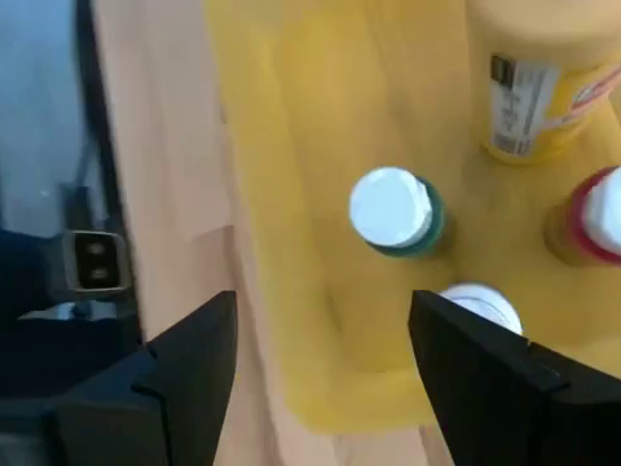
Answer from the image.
### What depth does the camera see the spot at (556, 175) at in m? A rough figure will do.
Estimated at 0.22 metres.

### How far is the spot at (585, 199) from where the picture was taken in m? A rough figure will do.
Close to 0.14 metres.

### Where along the depth axis is the spot at (572, 206), counting from the camera in m? A rough figure will do.
The depth is 0.14 metres.

### the spot at (396, 339) further than 0.13 metres from cam
True or false?
true

### Please report the distance between the lens and the spot at (599, 60). (in m) A rough figure will do.
About 0.11 metres.

### Depth reading at the spot at (312, 170) in m? A rough figure will do.
About 0.27 metres from the camera.

